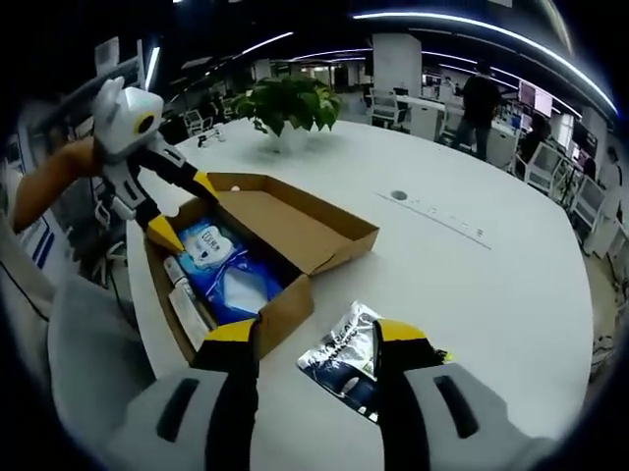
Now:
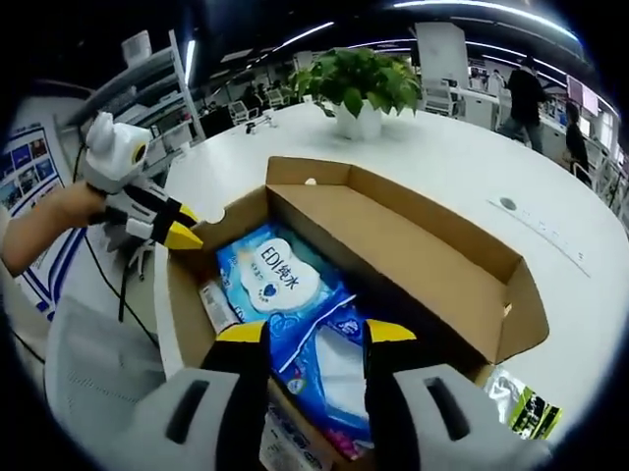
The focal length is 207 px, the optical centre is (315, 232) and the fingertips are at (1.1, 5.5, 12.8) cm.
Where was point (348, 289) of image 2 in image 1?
[245, 247]
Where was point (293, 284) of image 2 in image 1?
[217, 249]
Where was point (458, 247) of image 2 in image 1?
[331, 226]
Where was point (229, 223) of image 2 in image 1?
[182, 217]
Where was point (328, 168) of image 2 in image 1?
[249, 178]
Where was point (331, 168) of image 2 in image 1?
[251, 178]
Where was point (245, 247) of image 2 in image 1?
[192, 233]
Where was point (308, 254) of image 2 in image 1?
[228, 233]
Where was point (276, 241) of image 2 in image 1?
[211, 228]
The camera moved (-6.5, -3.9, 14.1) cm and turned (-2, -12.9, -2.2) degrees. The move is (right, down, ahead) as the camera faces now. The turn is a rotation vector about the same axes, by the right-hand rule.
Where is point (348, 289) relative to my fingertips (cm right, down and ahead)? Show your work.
In image 1: (245, 247)
Lens distortion: too large to triangulate
Depth ≈ 17.0 cm
Right of the camera ≈ 2.9 cm
Down from the camera ≈ 4.9 cm
From the fingertips = (right, down, depth) - fingertips = (2.9, 4.9, 17.0) - (1.1, 5.5, 12.8) = (1.8, -0.6, 4.2) cm
Between the fingers? no
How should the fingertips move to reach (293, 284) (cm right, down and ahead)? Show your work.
In image 1: (217, 249)
Lens distortion: small
Corrected for the turn = (217, 249) rotated by (2, 12.9, 2.2) degrees = (269, 238)
Disparity in y = 238 - 284 = -46 px
Pixels from centre = 238 - 232 = 6 px
Depth = (focal length · move down - pixels from centre · move ahead) / disparity = (207 · (-3.9) - 6 · 14.1) / (-46) = (-807.3 - 84.6) / (-46) = -891.9 / (-46) = 19.4 cm
Right of the camera = (x - centre x) · depth / focal length = (293 - 315) · 19.4 / 207 = -2.1 cm
Down from the camera = (y - centre y) · depth / focal length = (284 - 232) · 19.4 / 207 = 4.9 cm
From the fingertips = (right, down, depth) - fingertips = (-2.1, 4.9, 19.4) - (1.1, 5.5, 12.8) = (-3.2, -0.6, 6.6) cm
Between the fingers? no
